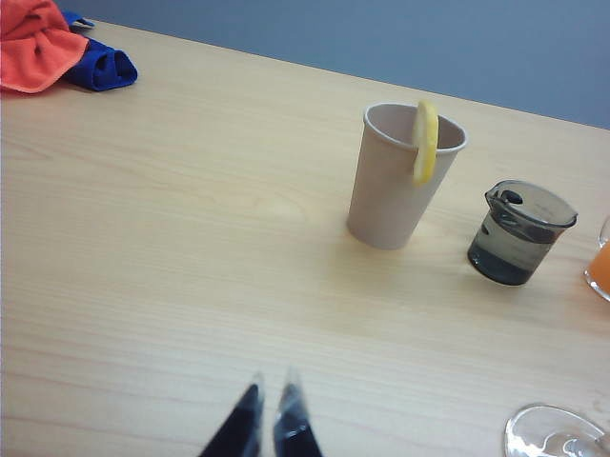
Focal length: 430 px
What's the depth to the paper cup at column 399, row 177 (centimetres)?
About 28.5 centimetres.
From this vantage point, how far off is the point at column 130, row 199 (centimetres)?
About 32.4 centimetres.
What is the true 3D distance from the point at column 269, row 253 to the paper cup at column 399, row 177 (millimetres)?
About 104 millimetres.
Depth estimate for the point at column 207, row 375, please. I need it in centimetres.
About 22.3 centimetres.
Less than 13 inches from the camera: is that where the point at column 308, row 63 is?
No.
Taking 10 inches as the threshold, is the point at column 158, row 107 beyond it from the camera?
Yes.
